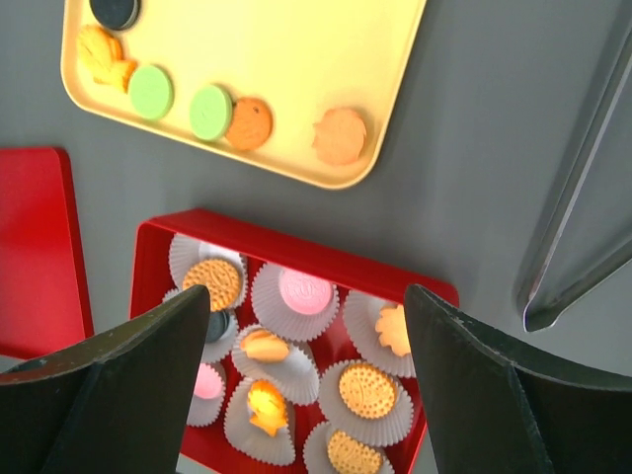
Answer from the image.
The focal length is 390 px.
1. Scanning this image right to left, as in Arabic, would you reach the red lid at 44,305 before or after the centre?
after
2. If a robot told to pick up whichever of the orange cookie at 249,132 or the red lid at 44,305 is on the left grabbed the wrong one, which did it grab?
the orange cookie
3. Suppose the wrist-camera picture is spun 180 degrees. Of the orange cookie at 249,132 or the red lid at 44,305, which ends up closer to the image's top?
the red lid
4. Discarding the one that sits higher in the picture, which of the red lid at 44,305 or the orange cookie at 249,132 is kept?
the red lid
